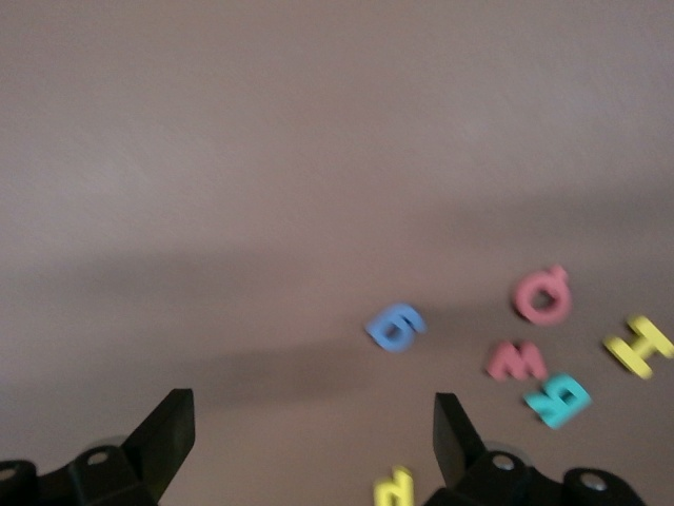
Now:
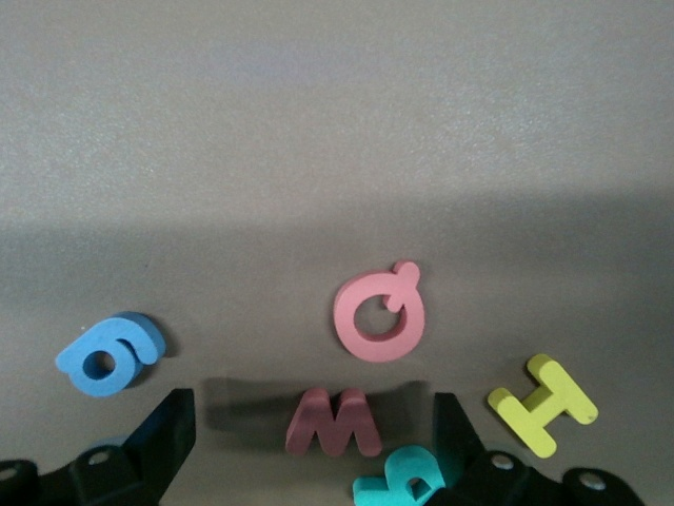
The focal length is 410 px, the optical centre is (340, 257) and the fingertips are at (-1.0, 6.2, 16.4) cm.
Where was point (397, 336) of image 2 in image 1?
[555, 310]
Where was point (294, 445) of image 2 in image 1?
[495, 373]
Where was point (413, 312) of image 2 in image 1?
[564, 296]
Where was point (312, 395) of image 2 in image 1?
[503, 345]
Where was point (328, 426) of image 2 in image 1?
[514, 362]
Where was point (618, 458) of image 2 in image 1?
out of view
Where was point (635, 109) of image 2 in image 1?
out of view
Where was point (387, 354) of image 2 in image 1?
[549, 320]
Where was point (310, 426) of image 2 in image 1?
[503, 362]
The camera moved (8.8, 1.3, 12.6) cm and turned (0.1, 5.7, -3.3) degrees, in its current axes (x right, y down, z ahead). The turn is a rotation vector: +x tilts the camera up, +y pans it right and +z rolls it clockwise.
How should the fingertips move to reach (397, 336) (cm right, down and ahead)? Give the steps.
Same point in image 1: (555, 310)
Lens distortion: small
Without the rotation = (555, 310) rotated by (-0.1, -5.7, 3.3) degrees = (502, 319)
Shift in x = 502 − 397 = 105 px
Pixels from centre = 502 − 340 = 162 px
Depth = (focal length × move right − pixels from centre × move ahead) / shift = (410 × 8.8 − 162 × 12.6) / 105 = (3608 − 2041.2) / 105 = 1566.8 / 105 = 14.9 cm
Right of the camera = (x − centre x) × depth / focal length = (397 − 340) × 14.9 / 410 = 2.1 cm
Down from the camera = (y − centre y) × depth / focal length = (336 − 257) × 14.9 / 410 = 2.9 cm
Offset = (right, down, depth) − fingertips = (2.1, 2.9, 14.9) − (-1.0, 6.2, 16.4) = (3.1, -3.3, -1.5) cm
Is that point where the fingertips would close? no
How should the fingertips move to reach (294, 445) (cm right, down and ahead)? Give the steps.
Same point in image 1: (495, 373)
Lens distortion: small
Without the rotation = (495, 373) rotated by (-0.1, -5.7, 3.3) degrees = (443, 378)
Shift in x = 443 − 294 = 149 px
Pixels from centre = 443 − 340 = 103 px
Depth = (focal length × move right − pixels from centre × move ahead) / shift = (410 × 8.8 − 103 × 12.6) / 149 = (3608 − 1297.8) / 149 = 2310.2 / 149 = 15.5 cm
Right of the camera = (x − centre x) × depth / focal length = (294 − 340) × 15.5 / 410 = -1.7 cm
Down from the camera = (y − centre y) × depth / focal length = (445 − 257) × 15.5 / 410 = 7.1 cm
Offset = (right, down, depth) − fingertips = (-1.7, 7.1, 15.5) − (-1.0, 6.2, 16.4) = (-0.7, 0.9, -0.9) cm
Is that point where the fingertips would close? yes
